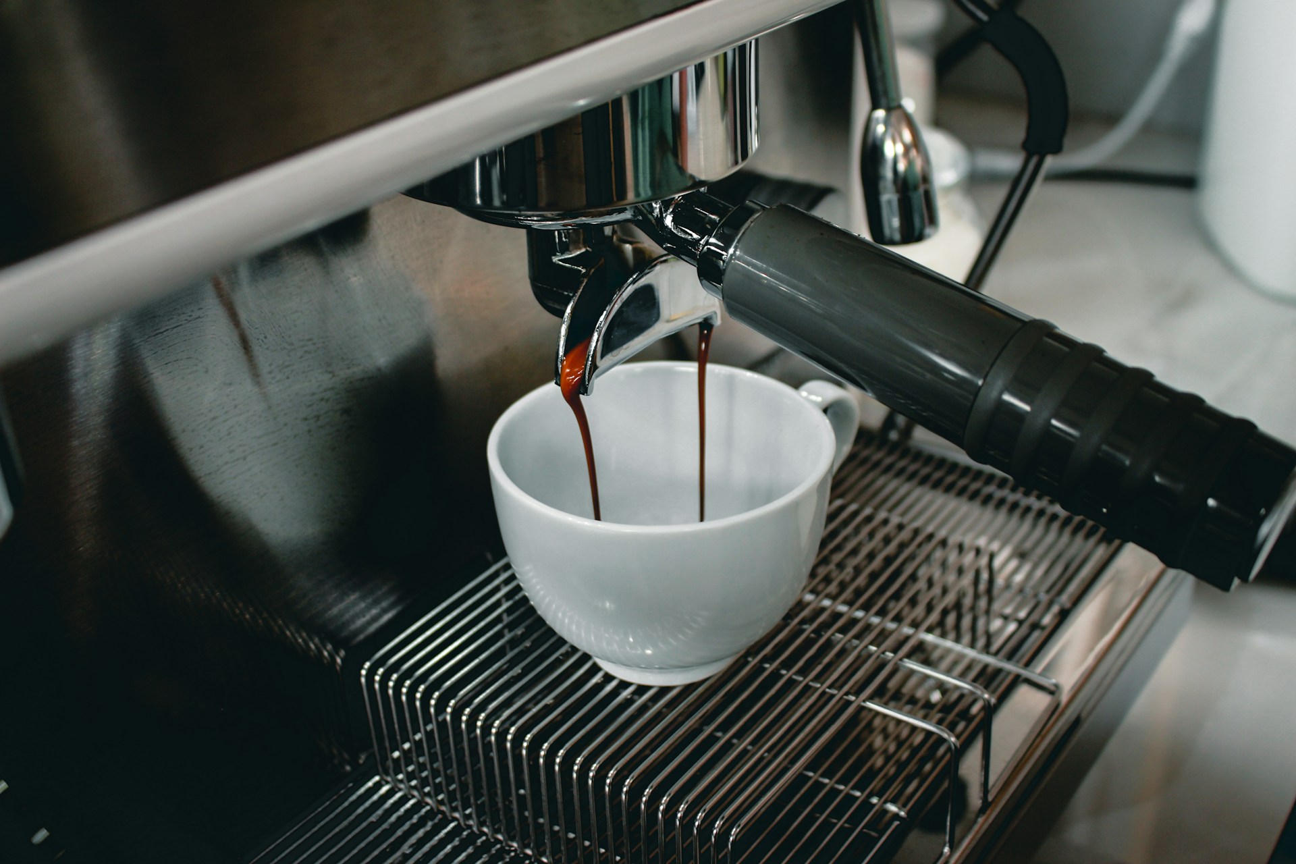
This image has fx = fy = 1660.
**Question:** Please report the distance between the lens and the spot at (1056, 718).
A) 16.2 inches B) 24.4 inches
**Answer:** A)

**Question:** i need the depth for the cup handle at (835, 415)
A) 4.7 inches B) 9.1 inches C) 2.4 inches D) 17.5 inches
**Answer:** D)

**Question:** What distance separates the cup rim from the camera?
A) 69.4 inches B) 31.7 inches C) 14.5 inches
**Answer:** C)

**Question:** What is the direct line distance between the cup rim at (663, 528) and the cup handle at (835, 415)?
A) 5.9 inches B) 3.7 inches C) 2.3 inches
**Answer:** B)

**Question:** How far back from the lens is the spot at (348, 283)?
A) 16.0 inches B) 39.8 inches C) 25.2 inches
**Answer:** A)

**Question:** I need the actual distance from the spot at (647, 584) to the spot at (348, 283), not the on-screen one.
A) 0.6 inches B) 2.1 inches C) 1.1 inches D) 4.2 inches
**Answer:** D)

